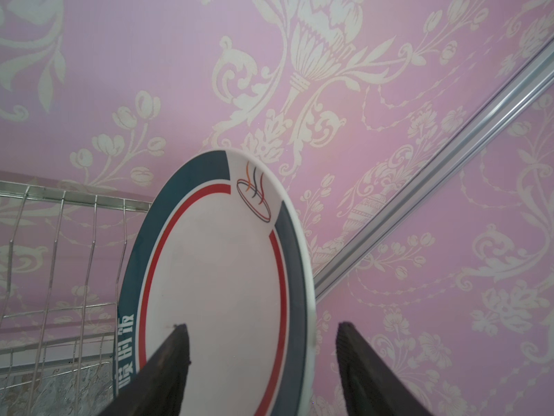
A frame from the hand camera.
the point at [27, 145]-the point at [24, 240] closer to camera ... point at [27, 145]
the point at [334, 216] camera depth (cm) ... 44.3
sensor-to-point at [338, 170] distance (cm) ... 36.5
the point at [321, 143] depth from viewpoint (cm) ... 31.7
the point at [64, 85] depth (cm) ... 17.6
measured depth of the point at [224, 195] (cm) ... 15.6
